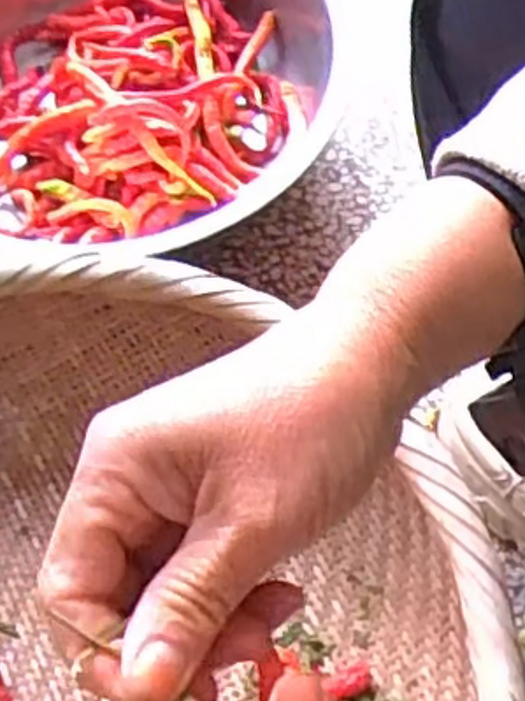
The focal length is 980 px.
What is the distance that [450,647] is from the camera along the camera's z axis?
57.2 cm

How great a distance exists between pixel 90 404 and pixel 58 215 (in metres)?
0.18

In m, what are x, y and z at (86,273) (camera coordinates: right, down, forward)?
(-0.109, -0.049, 0.618)

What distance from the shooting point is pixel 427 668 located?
1.897 feet

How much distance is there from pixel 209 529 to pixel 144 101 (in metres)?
0.57

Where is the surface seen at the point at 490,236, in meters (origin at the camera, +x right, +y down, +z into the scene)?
(0.065, -0.033, 0.274)

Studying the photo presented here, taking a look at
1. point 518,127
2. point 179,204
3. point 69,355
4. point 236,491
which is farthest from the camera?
point 179,204

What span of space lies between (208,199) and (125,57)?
0.14 m

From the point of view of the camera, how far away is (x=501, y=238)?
0.28 metres

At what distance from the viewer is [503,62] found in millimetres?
428

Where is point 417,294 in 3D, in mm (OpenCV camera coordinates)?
(42, -15, 266)

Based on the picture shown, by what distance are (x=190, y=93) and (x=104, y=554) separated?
57.8 cm

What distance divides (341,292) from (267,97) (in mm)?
560

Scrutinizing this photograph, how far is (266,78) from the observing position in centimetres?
81.7

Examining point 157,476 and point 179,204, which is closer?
point 157,476

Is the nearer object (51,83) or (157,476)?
(157,476)

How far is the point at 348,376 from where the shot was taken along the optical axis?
254 mm

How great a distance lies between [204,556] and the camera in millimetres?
249

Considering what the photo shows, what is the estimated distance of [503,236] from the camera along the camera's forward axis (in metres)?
0.28

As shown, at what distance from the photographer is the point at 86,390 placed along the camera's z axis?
26.62 inches

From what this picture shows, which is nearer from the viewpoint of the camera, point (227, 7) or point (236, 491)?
point (236, 491)

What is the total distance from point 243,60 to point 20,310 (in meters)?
0.31

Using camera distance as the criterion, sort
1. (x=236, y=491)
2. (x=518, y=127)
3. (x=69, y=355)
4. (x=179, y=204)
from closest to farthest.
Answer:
(x=236, y=491)
(x=518, y=127)
(x=69, y=355)
(x=179, y=204)
